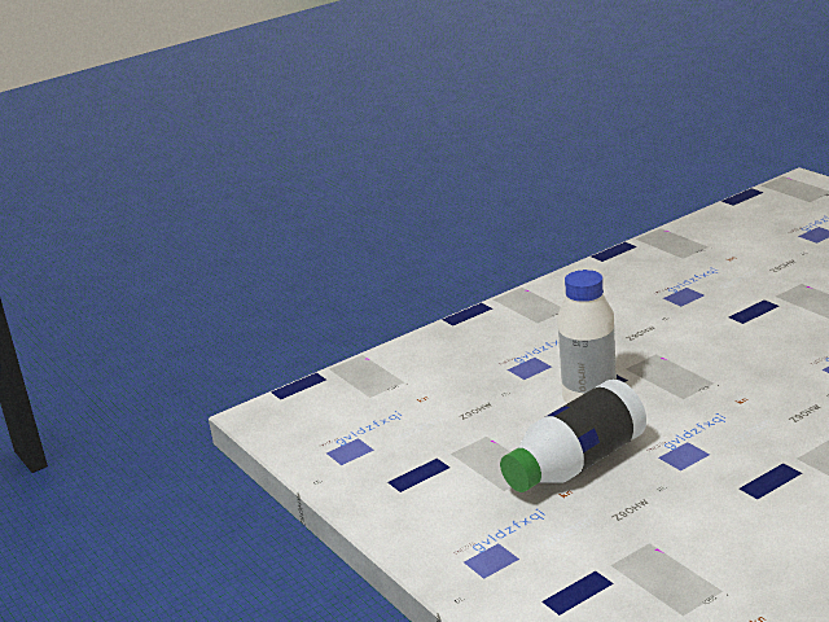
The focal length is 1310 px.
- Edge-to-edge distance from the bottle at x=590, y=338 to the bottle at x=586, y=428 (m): 0.024
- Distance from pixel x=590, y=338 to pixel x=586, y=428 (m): 0.097
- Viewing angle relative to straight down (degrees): 63
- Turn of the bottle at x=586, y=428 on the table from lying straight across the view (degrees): 40
